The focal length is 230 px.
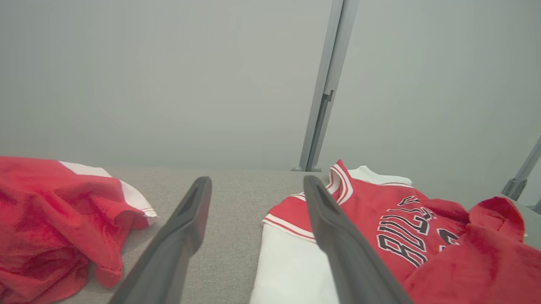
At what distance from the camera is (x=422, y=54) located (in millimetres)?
718

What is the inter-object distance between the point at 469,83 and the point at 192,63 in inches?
34.44

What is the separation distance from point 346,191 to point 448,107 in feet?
2.25

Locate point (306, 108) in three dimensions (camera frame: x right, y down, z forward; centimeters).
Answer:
(10.7, -13.0, 71.6)

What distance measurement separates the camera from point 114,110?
60.1 cm

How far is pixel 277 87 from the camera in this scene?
673mm

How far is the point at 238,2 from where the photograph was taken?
57.3 centimetres

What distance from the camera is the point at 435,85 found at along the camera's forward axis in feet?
2.51

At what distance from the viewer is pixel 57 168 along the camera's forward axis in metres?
0.22

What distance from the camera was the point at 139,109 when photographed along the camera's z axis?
614 mm

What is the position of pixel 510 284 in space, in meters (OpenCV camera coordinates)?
(0.239, 0.131, 0.217)

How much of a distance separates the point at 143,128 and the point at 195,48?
0.26 m

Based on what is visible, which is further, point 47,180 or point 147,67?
point 147,67

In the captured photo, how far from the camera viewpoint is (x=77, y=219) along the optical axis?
6.65 inches

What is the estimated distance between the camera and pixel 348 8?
63.9cm

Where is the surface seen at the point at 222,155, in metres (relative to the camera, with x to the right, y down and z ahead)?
(-0.149, 0.012, 0.718)

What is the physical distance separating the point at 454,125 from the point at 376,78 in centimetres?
37.0

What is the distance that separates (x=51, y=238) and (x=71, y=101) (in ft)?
1.88

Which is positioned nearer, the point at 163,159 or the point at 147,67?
the point at 147,67

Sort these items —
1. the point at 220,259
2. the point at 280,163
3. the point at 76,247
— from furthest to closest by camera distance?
the point at 280,163 > the point at 220,259 > the point at 76,247

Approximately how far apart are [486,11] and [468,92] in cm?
24.0

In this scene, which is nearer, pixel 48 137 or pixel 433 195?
pixel 433 195

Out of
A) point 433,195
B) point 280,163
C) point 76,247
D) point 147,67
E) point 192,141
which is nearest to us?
point 76,247
